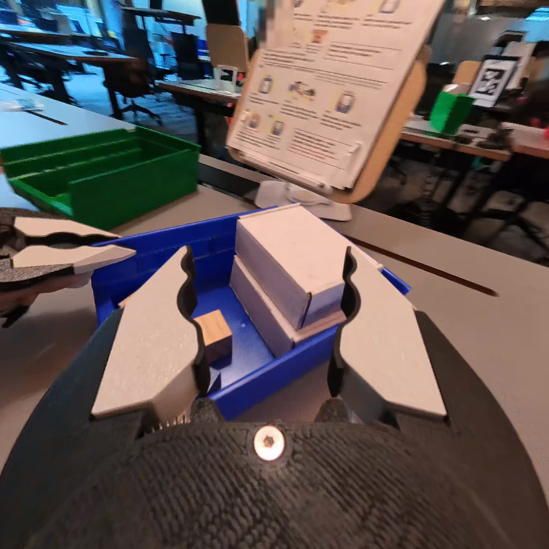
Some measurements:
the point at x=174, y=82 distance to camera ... 2.02 m.
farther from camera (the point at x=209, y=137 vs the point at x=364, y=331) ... The point at x=209, y=137.
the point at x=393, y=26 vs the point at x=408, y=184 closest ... The point at x=393, y=26.
